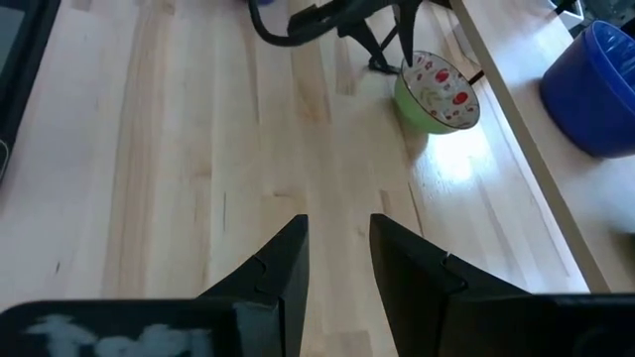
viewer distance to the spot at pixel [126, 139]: 0.266 metres.
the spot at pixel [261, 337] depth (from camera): 0.046 metres.
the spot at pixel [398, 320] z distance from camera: 0.082 metres.
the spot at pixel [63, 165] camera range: 0.239 metres.
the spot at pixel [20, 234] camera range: 0.210 metres.
